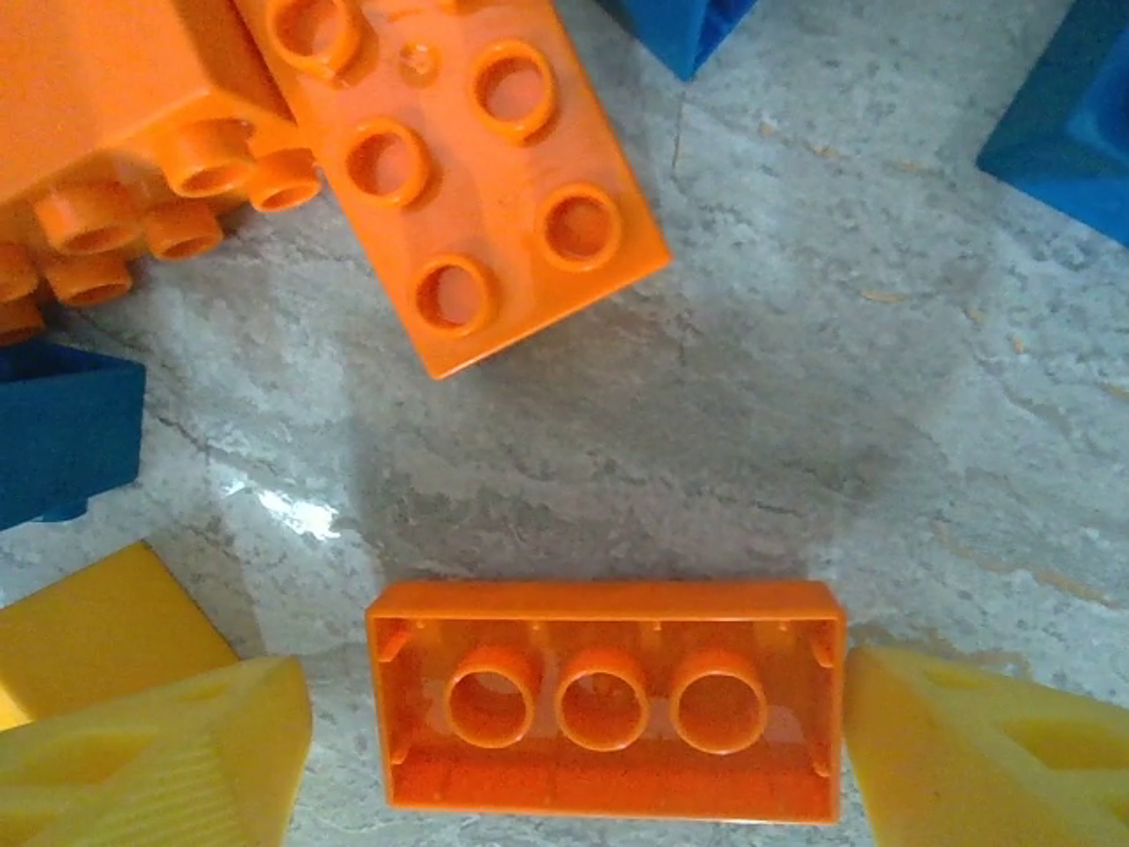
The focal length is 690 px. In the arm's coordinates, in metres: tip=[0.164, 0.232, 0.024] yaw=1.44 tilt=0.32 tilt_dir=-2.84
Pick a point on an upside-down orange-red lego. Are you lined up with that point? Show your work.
Upside-down orange-red lego: pixel (605, 696)
Going straight down, the gripper lands at: (574, 683)
Offset right in the picture ≈ 0.004 m
Offset up in the picture ≈ -0.005 m
Picture right, in the arm's axes = (cos(yaw), sin(yaw)) = (cos(1.44), sin(1.44)) = (0.130, 0.991)
Picture up, in the arm's axes = (-sin(yaw), cos(yaw)) = (-0.991, 0.130)
Move = offset right × picture right + offset up × picture up = 0.004 × (0.130, 0.991) + (-0.005) × (-0.991, 0.130) = (0.005, 0.003) m
New position = tip + move = (0.164, 0.232) + (0.005, 0.003) = (0.169, 0.235) m
Distance to move = √(0.005² + 0.003²) = 0.006 m
Lined up (within 0.02 m)? 0.006 < 0.02, so yes
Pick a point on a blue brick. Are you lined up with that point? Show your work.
Blue brick: pixel (62, 433)
Going straight down, the gripper lands at: (574, 683)
Offset right in the picture ≈ -0.068 m
Offset up in the picture ≈ 0.035 m
Picture right, in the arm's axes = (cos(yaw), sin(yaw)) = (cos(1.44), sin(1.44)) = (0.130, 0.991)
Picture up, in the arm's axes = (-sin(yaw), cos(yaw)) = (-0.991, 0.130)
Move = offset right × picture right + offset up × picture up = -0.068 × (0.130, 0.991) + 0.035 × (-0.991, 0.130) = (-0.044, -0.063) m
New position = tip + move = (0.164, 0.232) + (-0.044, -0.063) = (0.120, 0.169) m
Distance to move = √((-0.044)² + (-0.063)²) = 0.077 m
Lined up (within 0.02 m)? 0.077 ≥ 0.02, so no
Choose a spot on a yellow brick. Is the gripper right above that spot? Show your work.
Yellow brick: pixel (97, 625)
Going straight down, the gripper lands at: (574, 683)
Offset right in the picture ≈ -0.068 m
Offset up in the picture ≈ 0.007 m
Picture right, in the arm's axes = (cos(yaw), sin(yaw)) = (cos(1.44), sin(1.44)) = (0.130, 0.991)
Picture up, in the arm's axes = (-sin(yaw), cos(yaw)) = (-0.991, 0.130)
Move = offset right × picture right + offset up × picture up = -0.068 × (0.130, 0.991) + 0.007 × (-0.991, 0.130) = (-0.016, -0.066) m
New position = tip + move = (0.164, 0.232) + (-0.016, -0.066) = (0.148, 0.166) m
Distance to move = √((-0.016)² + (-0.066)²) = 0.068 m
Lined up (within 0.02 m)? 0.068 ≥ 0.02, so no
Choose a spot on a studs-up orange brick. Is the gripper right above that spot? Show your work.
Studs-up orange brick: pixel (470, 193)
Going straight down, the gripper lands at: (574, 683)
Offset right in the picture ≈ -0.008 m
Offset up in the picture ≈ 0.062 m
Picture right, in the arm's axes = (cos(yaw), sin(yaw)) = (cos(1.44), sin(1.44)) = (0.130, 0.991)
Picture up, in the arm's axes = (-sin(yaw), cos(yaw)) = (-0.991, 0.130)
Move = offset right × picture right + offset up × picture up = -0.008 × (0.130, 0.991) + 0.062 × (-0.991, 0.130) = (-0.062, 0.000) m
New position = tip + move = (0.164, 0.232) + (-0.062, 0.000) = (0.102, 0.232) m
Distance to move = √((-0.062)² + 0.000²) = 0.062 m
Lined up (within 0.02 m)? 0.062 ≥ 0.02, so no
